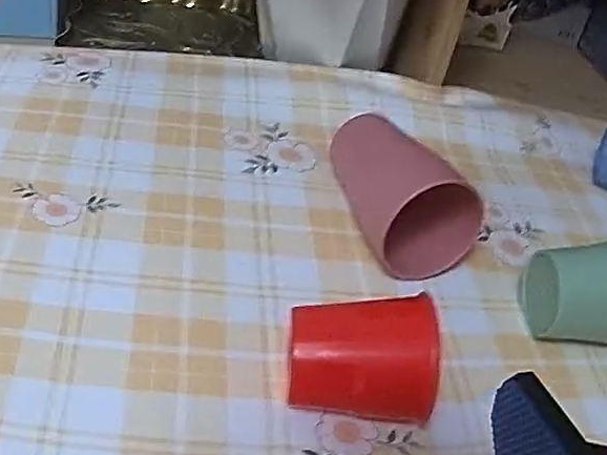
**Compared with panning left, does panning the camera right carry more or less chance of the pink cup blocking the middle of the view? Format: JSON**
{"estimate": "more"}

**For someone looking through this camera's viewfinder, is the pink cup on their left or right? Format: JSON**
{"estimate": "right"}

